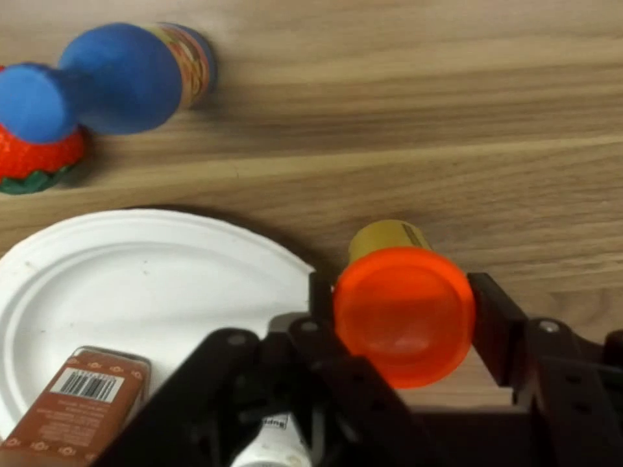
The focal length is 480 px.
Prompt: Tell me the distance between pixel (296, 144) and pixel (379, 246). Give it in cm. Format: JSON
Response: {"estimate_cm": 7.0}

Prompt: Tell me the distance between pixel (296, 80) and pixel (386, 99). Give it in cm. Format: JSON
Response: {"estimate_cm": 3.9}

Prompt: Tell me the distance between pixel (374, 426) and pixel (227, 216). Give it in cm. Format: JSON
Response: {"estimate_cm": 16.4}

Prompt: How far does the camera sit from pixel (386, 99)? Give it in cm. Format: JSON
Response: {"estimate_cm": 20.6}

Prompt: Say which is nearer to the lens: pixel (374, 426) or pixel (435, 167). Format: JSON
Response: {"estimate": "pixel (374, 426)"}

